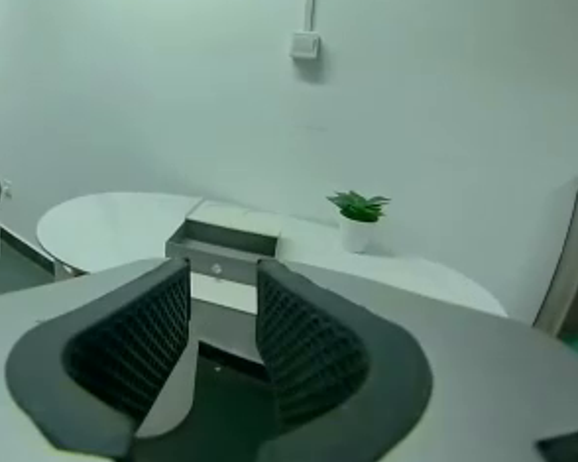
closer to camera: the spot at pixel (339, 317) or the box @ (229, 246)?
spot at pixel (339, 317)
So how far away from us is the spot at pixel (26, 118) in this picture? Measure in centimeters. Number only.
118.1
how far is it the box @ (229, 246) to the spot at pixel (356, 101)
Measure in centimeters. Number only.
60.9
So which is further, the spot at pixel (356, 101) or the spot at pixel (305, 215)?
spot at pixel (305, 215)
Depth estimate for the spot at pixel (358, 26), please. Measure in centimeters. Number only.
82.5
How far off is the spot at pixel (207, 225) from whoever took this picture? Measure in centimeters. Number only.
76.0
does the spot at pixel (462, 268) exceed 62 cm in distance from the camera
Yes.
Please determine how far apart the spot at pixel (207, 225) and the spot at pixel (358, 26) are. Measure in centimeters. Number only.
78.6
